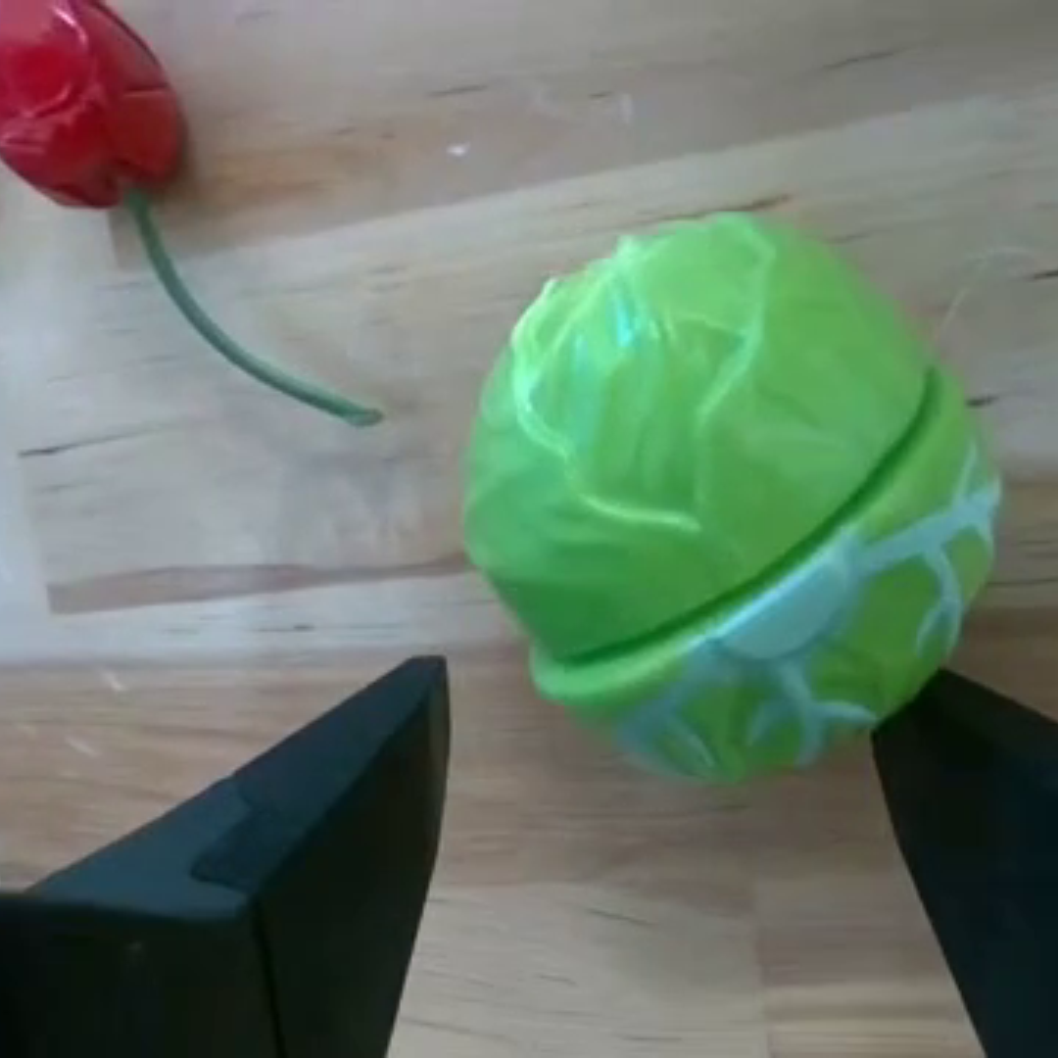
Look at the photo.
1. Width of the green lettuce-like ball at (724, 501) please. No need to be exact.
4 centimeters
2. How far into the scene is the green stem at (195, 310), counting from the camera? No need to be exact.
12 centimeters
